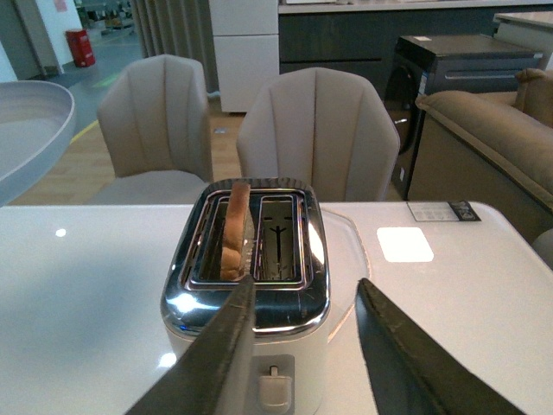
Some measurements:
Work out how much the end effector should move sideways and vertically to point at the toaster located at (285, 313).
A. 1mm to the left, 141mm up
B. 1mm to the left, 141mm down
B
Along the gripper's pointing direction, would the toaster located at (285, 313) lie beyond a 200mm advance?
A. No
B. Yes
A
